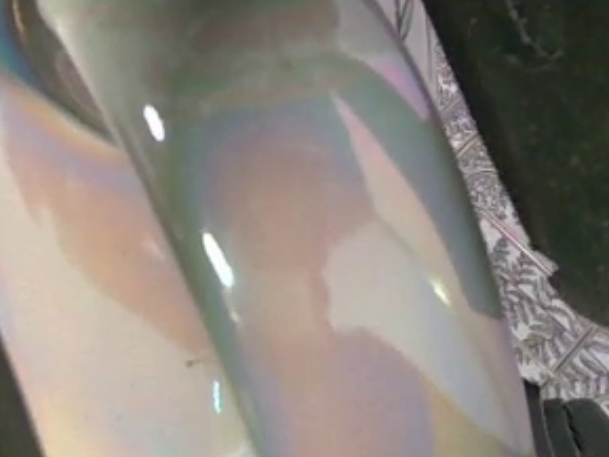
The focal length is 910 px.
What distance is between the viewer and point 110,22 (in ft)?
0.212

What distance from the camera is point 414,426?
0.062 m

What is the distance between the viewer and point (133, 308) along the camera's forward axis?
0.100 meters

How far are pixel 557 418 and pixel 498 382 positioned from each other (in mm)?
21

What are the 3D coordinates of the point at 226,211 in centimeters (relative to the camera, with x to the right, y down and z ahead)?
(-0.5, -0.1, 6.0)

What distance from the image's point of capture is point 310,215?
0.060 meters

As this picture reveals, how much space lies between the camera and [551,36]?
0.189 feet

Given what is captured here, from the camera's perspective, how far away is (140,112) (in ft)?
0.203

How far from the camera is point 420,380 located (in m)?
0.061

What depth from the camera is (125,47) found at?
0.063 m

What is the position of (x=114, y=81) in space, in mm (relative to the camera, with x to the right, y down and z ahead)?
(-13, -10, 63)

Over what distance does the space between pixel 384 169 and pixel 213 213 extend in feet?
0.037

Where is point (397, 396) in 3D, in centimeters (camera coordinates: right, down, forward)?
(0.6, 1.1, 6.1)

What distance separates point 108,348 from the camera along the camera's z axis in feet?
0.334
